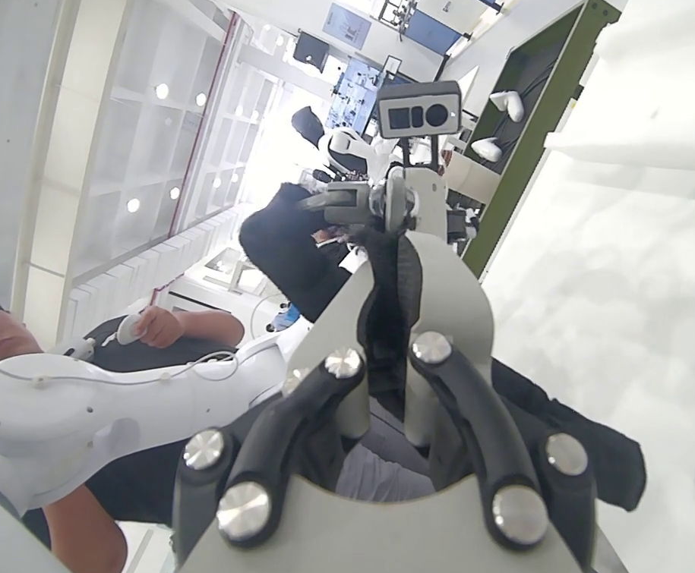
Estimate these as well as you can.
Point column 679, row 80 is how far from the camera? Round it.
Approximately 0.3 meters

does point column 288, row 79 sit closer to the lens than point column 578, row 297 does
No

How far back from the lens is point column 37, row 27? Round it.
Approximately 3.5 meters

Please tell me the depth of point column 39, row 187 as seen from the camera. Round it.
Approximately 4.0 meters

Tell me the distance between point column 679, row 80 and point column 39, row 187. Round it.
Approximately 5.2 meters

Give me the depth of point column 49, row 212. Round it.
Approximately 4.1 meters

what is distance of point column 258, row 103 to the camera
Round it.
Approximately 6.2 meters

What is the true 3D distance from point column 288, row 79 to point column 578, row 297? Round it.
Approximately 6.5 meters

